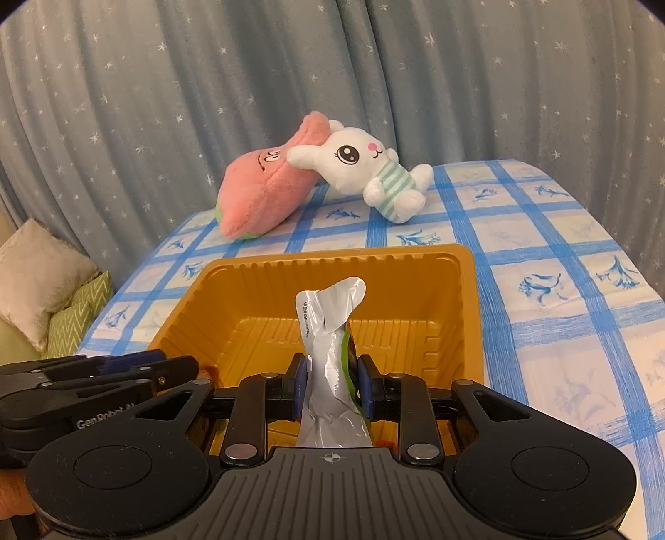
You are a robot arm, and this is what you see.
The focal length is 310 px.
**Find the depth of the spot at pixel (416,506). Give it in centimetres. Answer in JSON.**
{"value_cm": 4.2}

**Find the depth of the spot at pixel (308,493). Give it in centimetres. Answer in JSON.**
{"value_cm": 4.6}

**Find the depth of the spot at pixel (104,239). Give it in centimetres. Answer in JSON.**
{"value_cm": 88.9}

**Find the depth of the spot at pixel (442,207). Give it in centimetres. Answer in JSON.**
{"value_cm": 42.9}

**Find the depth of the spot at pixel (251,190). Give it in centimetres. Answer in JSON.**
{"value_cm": 42.2}

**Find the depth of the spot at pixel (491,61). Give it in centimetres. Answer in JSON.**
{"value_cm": 44.6}

